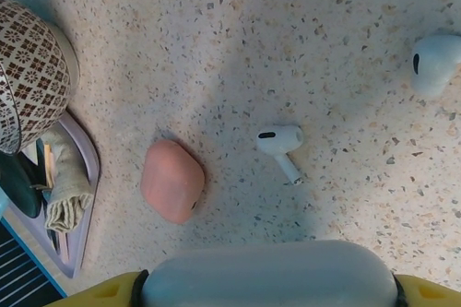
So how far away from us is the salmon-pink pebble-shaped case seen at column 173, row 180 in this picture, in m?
0.227 meters
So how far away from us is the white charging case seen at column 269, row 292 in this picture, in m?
0.073 meters
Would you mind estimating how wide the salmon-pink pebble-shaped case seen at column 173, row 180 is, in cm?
4.6 centimeters
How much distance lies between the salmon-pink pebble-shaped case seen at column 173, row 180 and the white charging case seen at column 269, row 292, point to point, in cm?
16.5 centimeters
